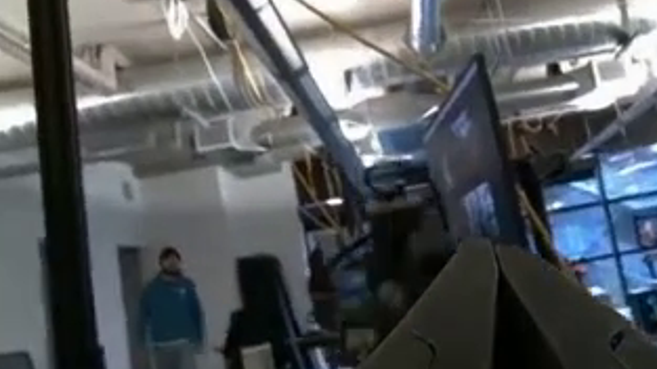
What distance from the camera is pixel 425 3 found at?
12.300 feet

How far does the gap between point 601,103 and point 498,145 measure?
425.0cm

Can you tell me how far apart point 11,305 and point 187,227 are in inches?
49.20

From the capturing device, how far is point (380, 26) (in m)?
4.313

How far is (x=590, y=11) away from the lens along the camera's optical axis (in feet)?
13.509

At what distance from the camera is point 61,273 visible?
799mm

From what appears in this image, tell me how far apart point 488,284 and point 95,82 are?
4497 millimetres

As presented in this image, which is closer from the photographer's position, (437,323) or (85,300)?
(437,323)

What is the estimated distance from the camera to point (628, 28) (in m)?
4.170

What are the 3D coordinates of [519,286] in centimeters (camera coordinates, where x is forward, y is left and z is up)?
(8.7, -2.5, -1.3)

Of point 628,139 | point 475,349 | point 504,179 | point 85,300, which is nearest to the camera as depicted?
point 475,349

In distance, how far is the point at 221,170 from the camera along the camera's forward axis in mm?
5537

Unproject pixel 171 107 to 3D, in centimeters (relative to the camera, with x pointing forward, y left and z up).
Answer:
(474.2, 102.3, 51.8)

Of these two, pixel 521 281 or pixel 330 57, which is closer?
pixel 521 281

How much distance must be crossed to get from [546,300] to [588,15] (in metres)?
4.500

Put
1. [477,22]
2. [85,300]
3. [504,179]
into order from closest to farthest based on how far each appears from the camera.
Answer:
[85,300] < [504,179] < [477,22]

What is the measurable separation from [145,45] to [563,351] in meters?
4.446

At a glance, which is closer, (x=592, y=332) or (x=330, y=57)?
(x=592, y=332)

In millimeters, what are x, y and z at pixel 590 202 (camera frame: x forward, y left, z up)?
(4969, -2006, -142)

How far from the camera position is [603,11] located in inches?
161.46

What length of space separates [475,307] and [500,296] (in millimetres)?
12

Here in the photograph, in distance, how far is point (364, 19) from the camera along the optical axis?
4215 mm

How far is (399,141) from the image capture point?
5332mm
